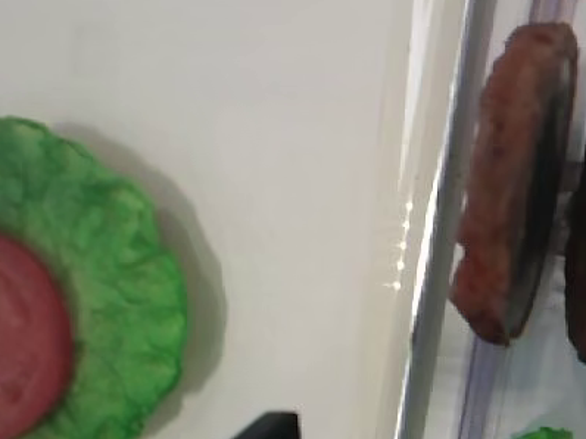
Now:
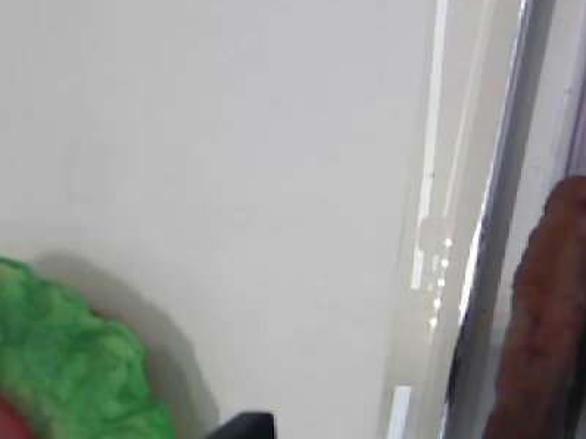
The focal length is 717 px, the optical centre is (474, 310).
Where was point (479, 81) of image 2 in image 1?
out of view
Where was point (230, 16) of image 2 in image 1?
out of view
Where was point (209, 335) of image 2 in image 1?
[210, 198]
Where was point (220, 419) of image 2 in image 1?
[222, 275]
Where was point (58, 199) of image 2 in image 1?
[67, 73]
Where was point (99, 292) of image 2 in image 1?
[108, 159]
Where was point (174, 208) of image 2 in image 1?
[174, 80]
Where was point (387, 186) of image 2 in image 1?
[369, 58]
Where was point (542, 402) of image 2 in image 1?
[505, 197]
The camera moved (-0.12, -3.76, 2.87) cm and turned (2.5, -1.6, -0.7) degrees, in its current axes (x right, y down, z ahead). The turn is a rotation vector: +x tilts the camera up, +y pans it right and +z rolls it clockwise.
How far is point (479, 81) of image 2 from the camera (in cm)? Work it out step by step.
Match in image 1: out of view, so can't triangulate
Estimated depth ≈ 22.1 cm
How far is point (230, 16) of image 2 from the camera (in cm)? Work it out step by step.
Match in image 1: out of view, so can't triangulate
Estimated depth ≈ 22.0 cm
